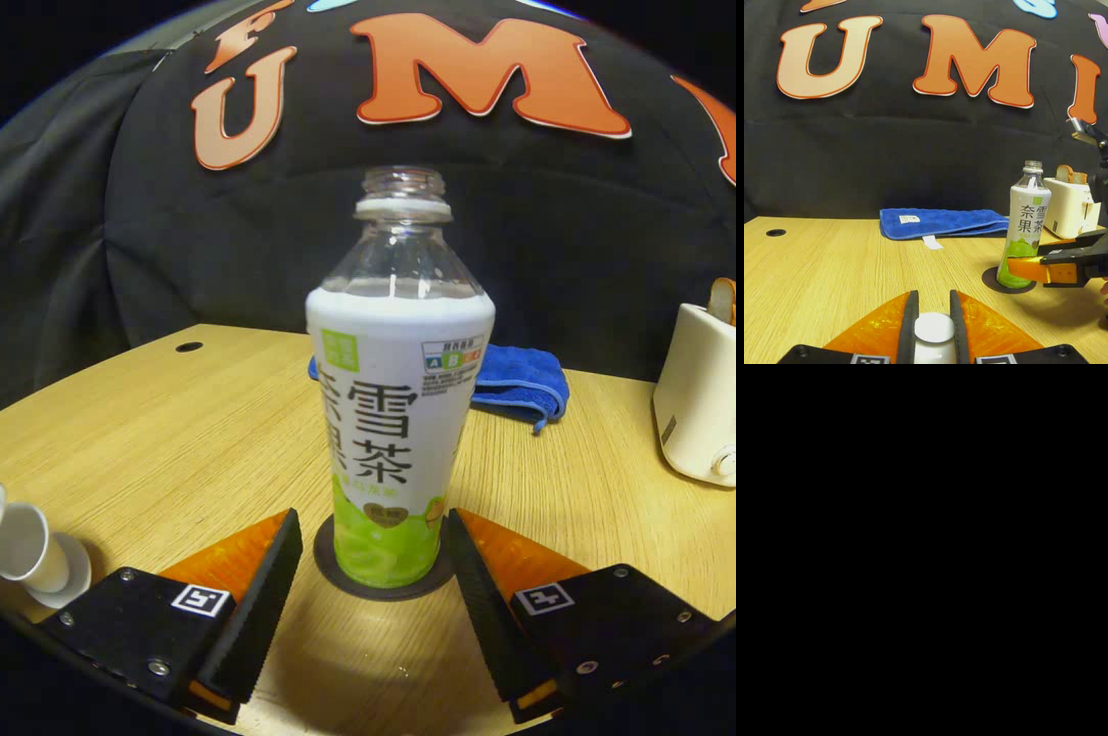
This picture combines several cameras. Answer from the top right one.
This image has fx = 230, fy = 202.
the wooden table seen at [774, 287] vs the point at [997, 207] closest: The wooden table seen at [774, 287]
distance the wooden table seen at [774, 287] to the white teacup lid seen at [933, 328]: 0.321 m
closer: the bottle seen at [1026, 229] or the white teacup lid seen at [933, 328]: The white teacup lid
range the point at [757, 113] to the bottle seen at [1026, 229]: 0.733 m
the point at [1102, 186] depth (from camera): 0.212 m
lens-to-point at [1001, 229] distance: 0.546 m
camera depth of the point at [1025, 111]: 0.604 m
